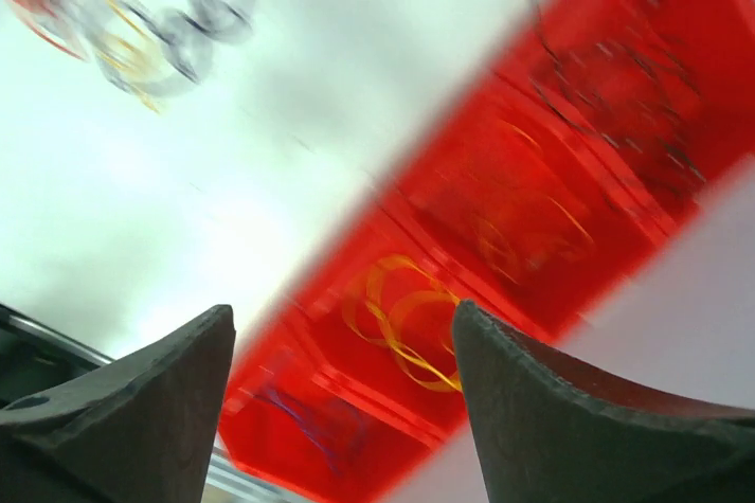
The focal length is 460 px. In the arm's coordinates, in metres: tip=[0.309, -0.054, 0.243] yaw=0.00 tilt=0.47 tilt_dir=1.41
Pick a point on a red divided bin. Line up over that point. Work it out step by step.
Red divided bin: pixel (662, 74)
Spot straight below the gripper: (322, 164)
Offset right in the image ≈ 0.256 m
Offset up in the image ≈ 0.064 m
Image right, in the arm's axes = (cos(yaw), sin(yaw)) = (cos(0.00), sin(0.00)) = (1.000, 0.000)
Image up, in the arm's axes = (-sin(yaw), cos(yaw)) = (0.000, 1.000)
Move = offset right · image right + offset up · image up = 0.256 · (1.000, 0.000) + 0.064 · (0.000, 1.000) = (0.256, 0.064) m
New position = tip + move = (0.309, -0.054) + (0.256, 0.064) = (0.565, 0.010) m
Length of the move = √(0.256² + 0.064²) = 0.264 m
Lined up before the move (within 0.02 m)? 0.264 ≥ 0.02, so no
